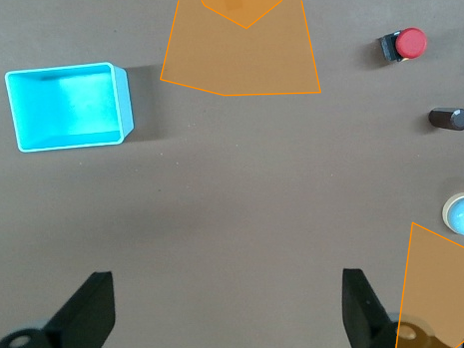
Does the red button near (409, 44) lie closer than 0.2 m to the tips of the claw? No.
